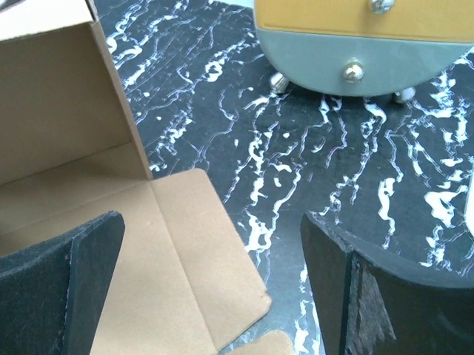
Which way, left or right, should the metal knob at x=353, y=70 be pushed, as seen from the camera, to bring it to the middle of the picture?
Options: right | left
left

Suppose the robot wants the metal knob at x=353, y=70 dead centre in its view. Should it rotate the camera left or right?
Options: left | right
right

